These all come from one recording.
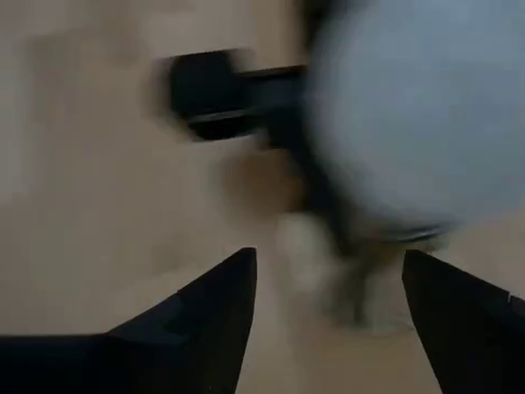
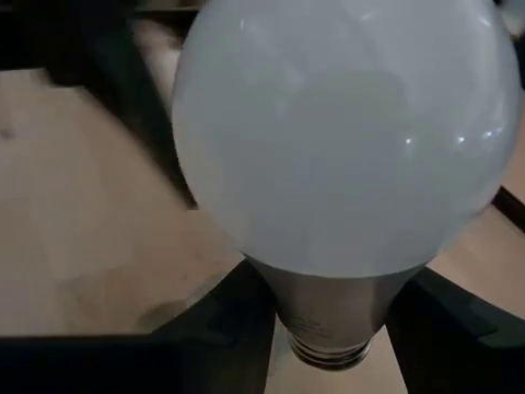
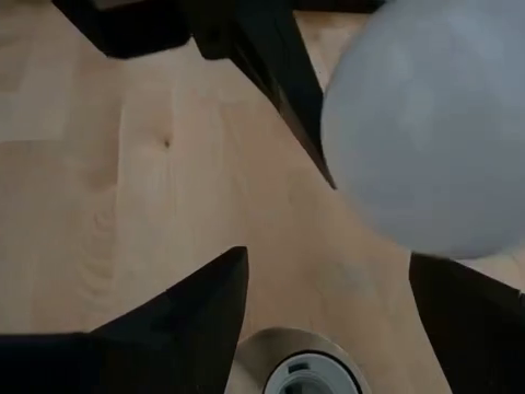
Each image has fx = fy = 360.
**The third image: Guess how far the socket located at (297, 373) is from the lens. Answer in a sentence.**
Looking through the camera, the socket located at (297, 373) is about 0.140 m away.

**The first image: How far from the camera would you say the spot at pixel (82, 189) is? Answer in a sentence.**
The distance from the camera to the spot at pixel (82, 189) is 0.237 m.

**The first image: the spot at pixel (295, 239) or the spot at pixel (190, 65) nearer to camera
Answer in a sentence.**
Looking at the spot at pixel (295, 239) and the spot at pixel (190, 65), the camera sits closer to the spot at pixel (190, 65).

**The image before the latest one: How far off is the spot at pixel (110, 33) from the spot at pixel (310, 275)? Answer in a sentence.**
In the real scene, the spot at pixel (310, 275) and the spot at pixel (110, 33) are separated by 0.105 m, point to point.

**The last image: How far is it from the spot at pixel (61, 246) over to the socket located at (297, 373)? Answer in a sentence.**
The spot at pixel (61, 246) and the socket located at (297, 373) are 0.189 m apart.

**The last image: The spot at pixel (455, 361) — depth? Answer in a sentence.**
From the lens, the spot at pixel (455, 361) is about 0.078 m away.

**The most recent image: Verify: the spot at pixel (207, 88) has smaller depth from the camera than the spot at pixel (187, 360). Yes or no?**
no

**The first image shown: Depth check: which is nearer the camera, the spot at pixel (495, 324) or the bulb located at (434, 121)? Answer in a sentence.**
For the spot at pixel (495, 324) versus the bulb located at (434, 121), closer to the camera is the spot at pixel (495, 324).

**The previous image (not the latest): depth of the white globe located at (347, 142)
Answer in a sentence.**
The distance from the camera to the white globe located at (347, 142) comes out to 0.054 m.

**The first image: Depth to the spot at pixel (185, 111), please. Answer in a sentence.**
The estimated depth of the spot at pixel (185, 111) from the camera is 0.166 m.

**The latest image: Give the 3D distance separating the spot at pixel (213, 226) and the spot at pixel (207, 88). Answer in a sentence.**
The vector from the spot at pixel (213, 226) to the spot at pixel (207, 88) has a length of 0.166 m.

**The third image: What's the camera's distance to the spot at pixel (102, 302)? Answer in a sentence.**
The z-distance from the camera to the spot at pixel (102, 302) is 0.230 m.

